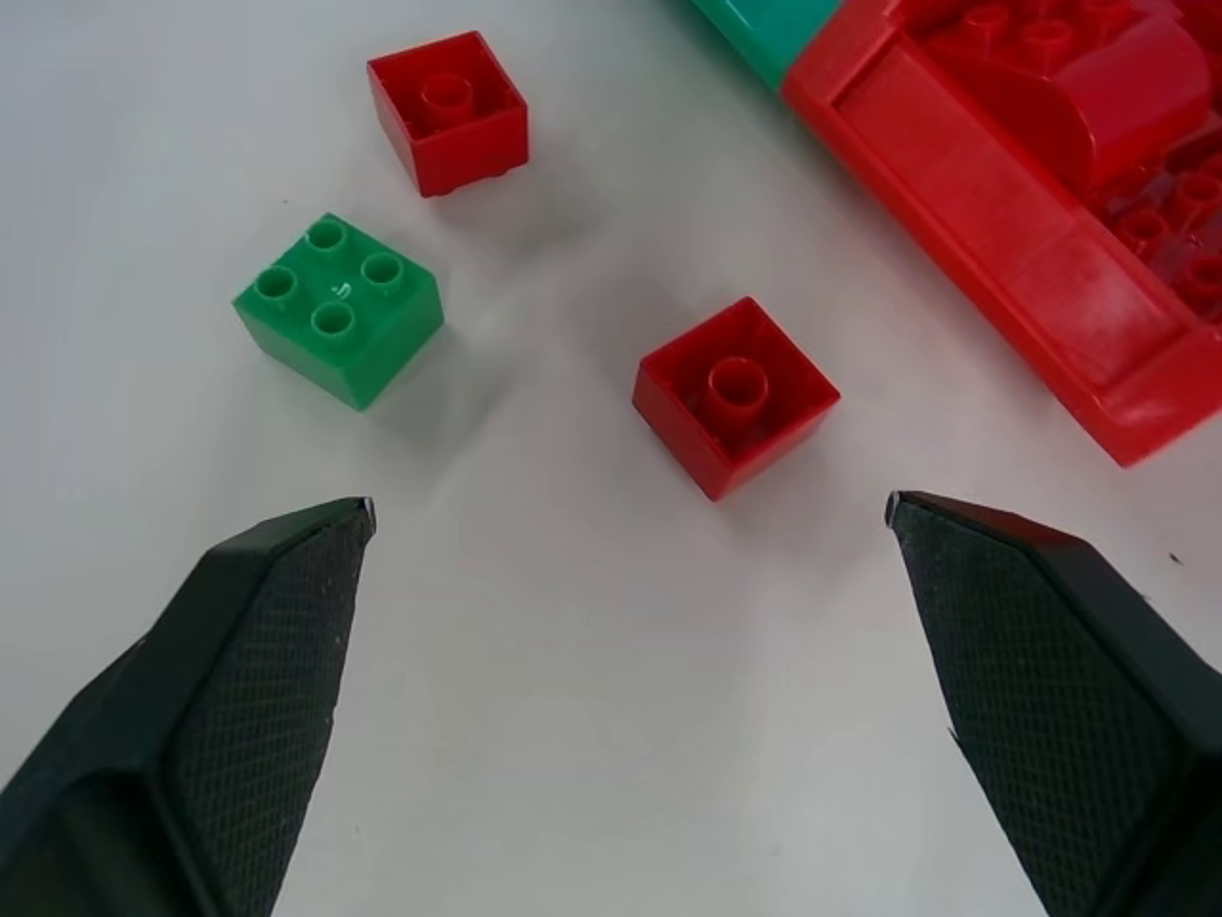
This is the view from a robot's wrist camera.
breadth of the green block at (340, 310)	3.5 centimeters.
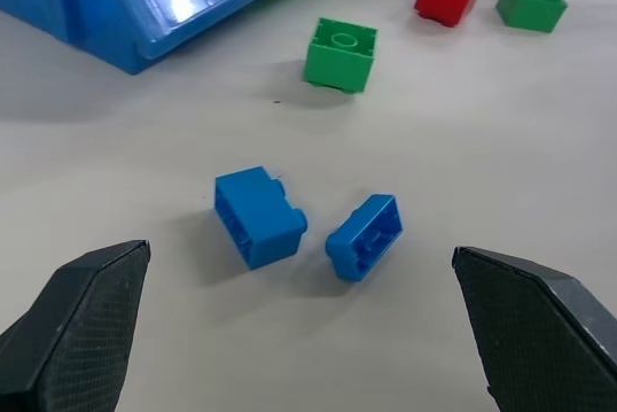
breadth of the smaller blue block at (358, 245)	1.8 centimeters.
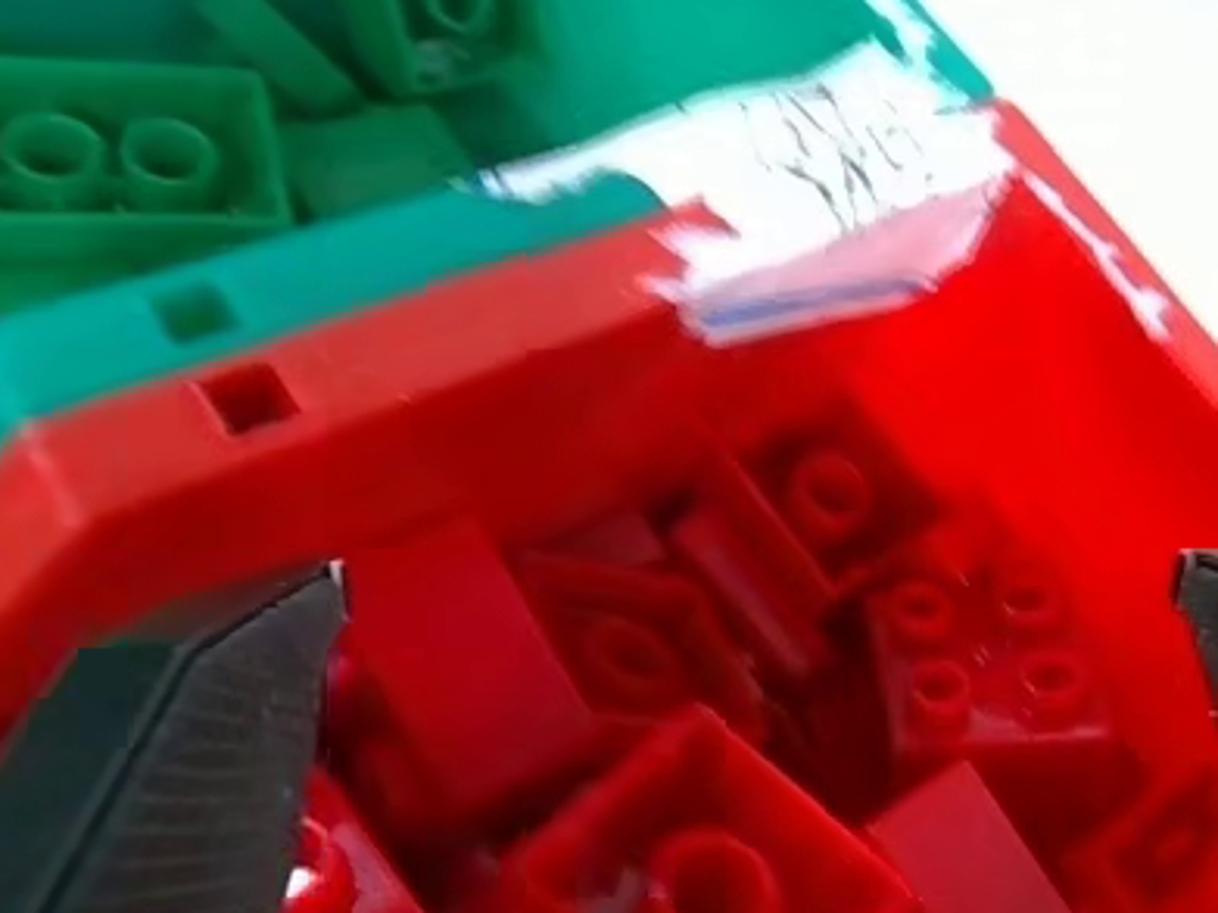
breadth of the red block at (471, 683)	1.9 centimeters.
